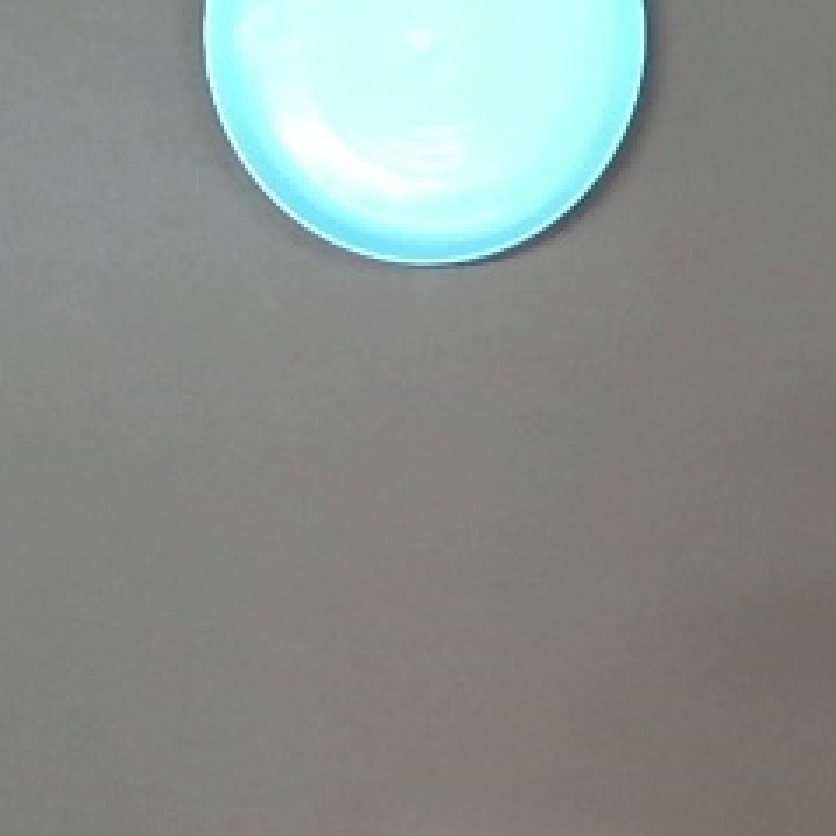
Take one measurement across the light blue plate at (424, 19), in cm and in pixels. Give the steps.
Physical size ≈ 18.5 cm
Edge pixels: (204, 34), (645, 34)
Size in the image = 645 - 204 = 441 px
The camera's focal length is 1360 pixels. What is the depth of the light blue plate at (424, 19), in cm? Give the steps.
Depth = focal length × physical size / size in the image = 1360 × 18.5 / 441 = 57.1 cm
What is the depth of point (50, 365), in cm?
61.2
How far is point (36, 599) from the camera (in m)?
0.633
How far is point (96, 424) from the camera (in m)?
0.616
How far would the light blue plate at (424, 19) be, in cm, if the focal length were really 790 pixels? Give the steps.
Depth = focal length × physical size / size in the image = 790 × 18.5 / 441 = 33.1 cm
